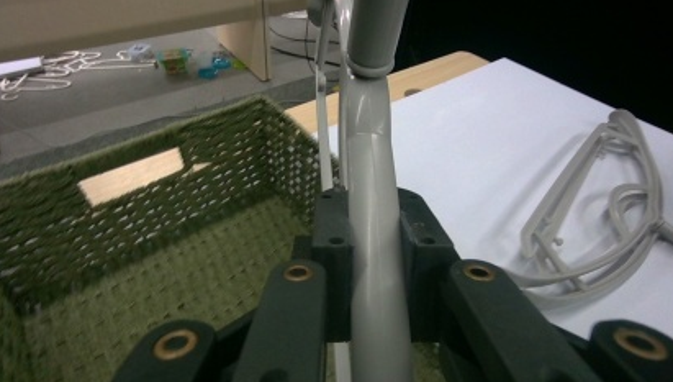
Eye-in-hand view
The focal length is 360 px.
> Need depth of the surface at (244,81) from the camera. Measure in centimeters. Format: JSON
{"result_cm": 189.3}
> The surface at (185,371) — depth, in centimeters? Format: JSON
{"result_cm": 5.3}
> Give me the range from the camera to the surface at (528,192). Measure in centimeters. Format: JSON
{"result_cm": 45.5}
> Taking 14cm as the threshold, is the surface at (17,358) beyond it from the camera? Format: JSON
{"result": true}
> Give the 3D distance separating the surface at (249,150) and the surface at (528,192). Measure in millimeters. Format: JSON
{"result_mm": 351}
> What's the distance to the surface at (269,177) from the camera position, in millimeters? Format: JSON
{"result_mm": 400}
